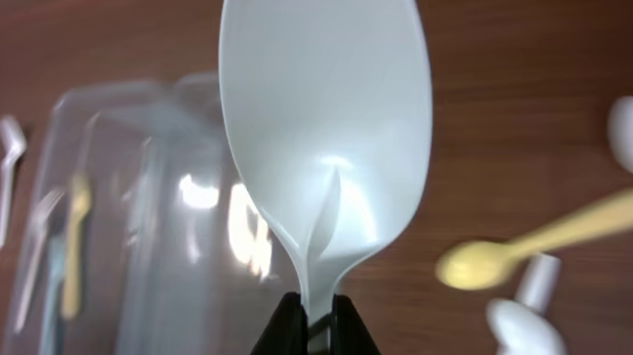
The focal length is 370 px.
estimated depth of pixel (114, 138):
17 inches
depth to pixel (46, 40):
20 inches
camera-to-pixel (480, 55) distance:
13 inches
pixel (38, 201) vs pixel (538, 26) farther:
pixel (38, 201)
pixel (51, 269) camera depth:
17 inches
